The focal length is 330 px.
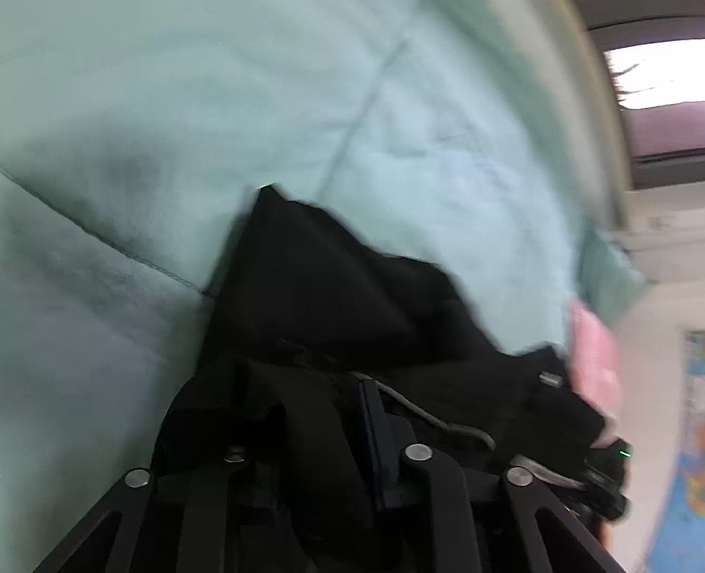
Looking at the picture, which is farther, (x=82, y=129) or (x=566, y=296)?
(x=566, y=296)

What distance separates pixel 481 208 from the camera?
402mm

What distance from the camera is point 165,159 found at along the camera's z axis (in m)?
0.142

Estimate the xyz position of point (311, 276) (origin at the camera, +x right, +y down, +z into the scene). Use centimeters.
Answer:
(-2.2, -0.5, 17.8)

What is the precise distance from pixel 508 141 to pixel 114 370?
1.982 ft

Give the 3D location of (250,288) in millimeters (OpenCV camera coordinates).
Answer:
(-51, 1, 162)

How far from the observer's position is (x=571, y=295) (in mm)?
782

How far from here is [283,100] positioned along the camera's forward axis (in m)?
0.189

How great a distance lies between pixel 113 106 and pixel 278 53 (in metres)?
0.120

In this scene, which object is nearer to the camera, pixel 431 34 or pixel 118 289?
pixel 118 289

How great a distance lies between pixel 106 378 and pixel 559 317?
2.759ft

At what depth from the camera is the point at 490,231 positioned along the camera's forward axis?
0.418 m

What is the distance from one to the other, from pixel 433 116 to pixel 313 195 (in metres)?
0.204

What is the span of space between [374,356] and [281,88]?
18.3cm

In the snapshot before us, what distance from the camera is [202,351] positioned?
14.9cm

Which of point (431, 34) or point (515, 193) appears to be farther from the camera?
point (515, 193)

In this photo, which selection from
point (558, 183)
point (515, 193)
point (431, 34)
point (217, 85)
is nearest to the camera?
point (217, 85)

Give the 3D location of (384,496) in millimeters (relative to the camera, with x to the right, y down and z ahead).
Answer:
(8, 47, 63)

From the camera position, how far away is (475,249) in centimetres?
37.9

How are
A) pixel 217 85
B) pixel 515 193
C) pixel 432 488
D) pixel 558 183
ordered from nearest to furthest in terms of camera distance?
pixel 432 488 < pixel 217 85 < pixel 515 193 < pixel 558 183

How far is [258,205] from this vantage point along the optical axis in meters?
0.177

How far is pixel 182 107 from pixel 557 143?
0.752 meters

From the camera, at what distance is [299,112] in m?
0.197
